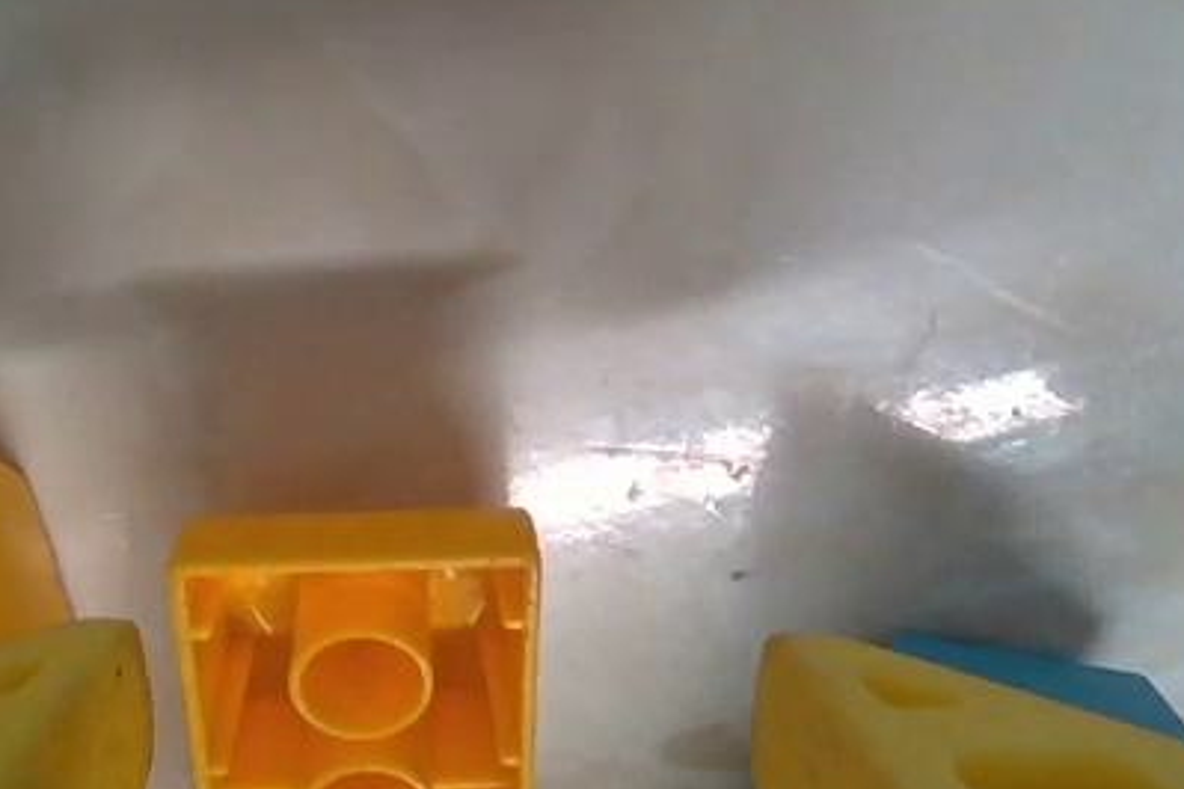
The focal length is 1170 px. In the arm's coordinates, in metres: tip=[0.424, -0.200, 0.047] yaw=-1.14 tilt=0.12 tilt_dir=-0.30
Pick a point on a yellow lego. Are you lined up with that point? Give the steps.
Yellow lego: pixel (360, 725)
Going straight down, the gripper lands at: (444, 578)
Offset right in the image ~ -0.008 m
Offset up in the image ~ -0.014 m
Image right, in the arm's axes = (cos(yaw), sin(yaw)) = (cos(-1.14), sin(-1.14)) = (0.418, -0.909)
Image up, in the arm's axes = (-sin(yaw), cos(yaw)) = (0.909, 0.418)
Move = offset right * image right + offset up * image up = -0.008 * (0.418, -0.909) + (-0.014) * (0.909, 0.418) = (-0.016, 0.001) m
Target = tip + move = (0.424, -0.200) + (-0.016, 0.001) = (0.408, -0.199) m
Distance to move = sqrt((-0.016)**2 + 0.001**2) = 0.016 m
Lined up (within 0.02 m)? 0.016 < 0.02, so yes
